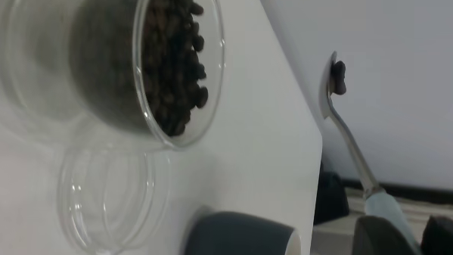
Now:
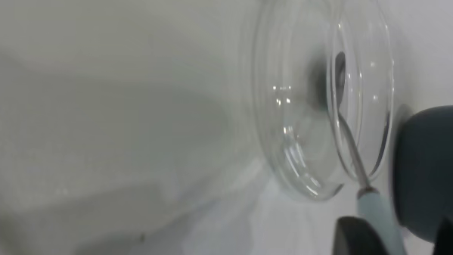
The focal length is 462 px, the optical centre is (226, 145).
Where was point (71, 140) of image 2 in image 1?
out of view
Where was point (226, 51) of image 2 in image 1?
[23, 186]
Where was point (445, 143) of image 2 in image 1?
[218, 242]
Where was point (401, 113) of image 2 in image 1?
[202, 211]
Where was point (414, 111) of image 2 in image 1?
[214, 210]
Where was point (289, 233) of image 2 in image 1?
out of view
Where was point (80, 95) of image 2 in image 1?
out of view
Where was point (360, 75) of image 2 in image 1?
[154, 190]
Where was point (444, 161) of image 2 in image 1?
out of view
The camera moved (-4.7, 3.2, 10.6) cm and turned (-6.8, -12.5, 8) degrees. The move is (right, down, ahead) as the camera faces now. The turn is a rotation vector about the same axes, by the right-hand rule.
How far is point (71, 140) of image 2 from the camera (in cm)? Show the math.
Match in image 1: out of view, so can't triangulate
Estimated depth ≈ 10.1 cm
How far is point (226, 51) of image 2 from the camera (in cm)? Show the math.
Match in image 1: (23, 186)
Lens distortion: small
Corrected for the turn = (23, 186) rotated by (6.8, 12.5, -8) degrees = (138, 149)
Disparity in y = 149 - 51 = 98 px
Pixels from centre = 149 - 145 = 4 px
Depth = (focal length * move down - pixels from centre * move ahead) / disparity = (462 * 3.2 - 4 * 10.6) / 98 = (1478.4 - 42.4) / 98 = 1436 / 98 = 14.7 cm
